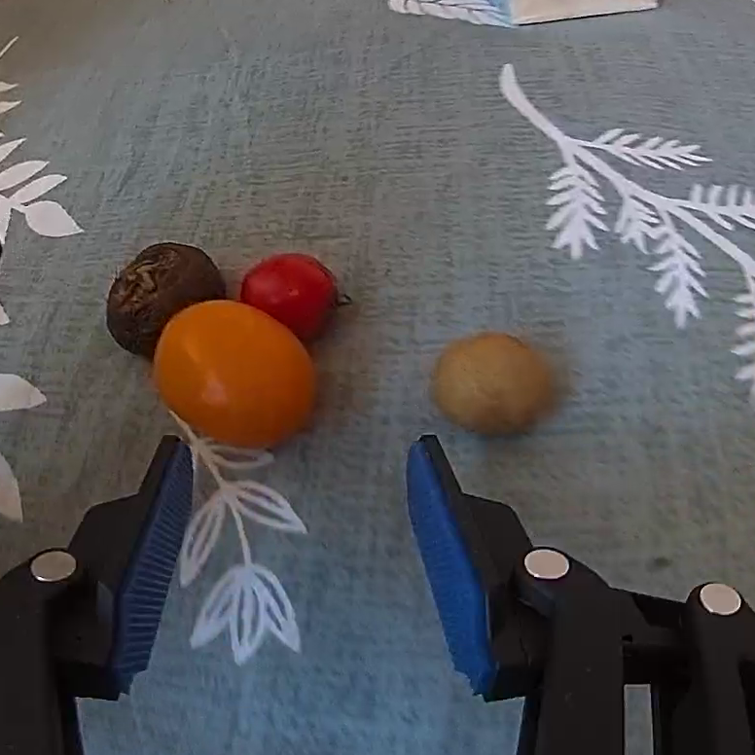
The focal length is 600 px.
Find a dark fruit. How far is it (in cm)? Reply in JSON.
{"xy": [167, 277], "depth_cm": 17.9}
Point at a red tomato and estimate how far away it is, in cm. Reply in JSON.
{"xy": [287, 286], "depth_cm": 16.8}
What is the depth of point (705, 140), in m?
0.190
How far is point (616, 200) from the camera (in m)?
0.182
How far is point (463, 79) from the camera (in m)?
0.239
